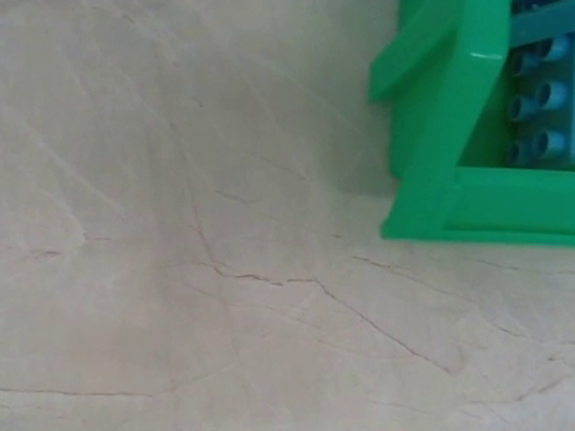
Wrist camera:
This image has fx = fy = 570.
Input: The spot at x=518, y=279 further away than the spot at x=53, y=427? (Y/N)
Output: Y
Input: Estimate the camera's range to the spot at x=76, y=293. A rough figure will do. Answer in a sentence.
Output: Measured from the camera, the spot at x=76, y=293 is 19 centimetres away.
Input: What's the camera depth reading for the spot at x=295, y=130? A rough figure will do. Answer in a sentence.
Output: Looking through the camera, the spot at x=295, y=130 is about 21 centimetres away.
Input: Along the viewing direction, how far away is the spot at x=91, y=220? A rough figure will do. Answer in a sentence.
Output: The z-distance from the camera to the spot at x=91, y=220 is 19 centimetres.
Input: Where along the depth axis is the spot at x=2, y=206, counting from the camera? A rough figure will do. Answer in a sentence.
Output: The z-distance from the camera to the spot at x=2, y=206 is 19 centimetres.
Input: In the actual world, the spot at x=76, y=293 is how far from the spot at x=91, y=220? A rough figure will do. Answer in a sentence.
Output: From the spot at x=76, y=293 to the spot at x=91, y=220 it is 3 centimetres.
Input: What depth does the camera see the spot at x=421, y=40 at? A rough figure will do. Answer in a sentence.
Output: Along the camera's viewing axis, the spot at x=421, y=40 is 16 centimetres out.
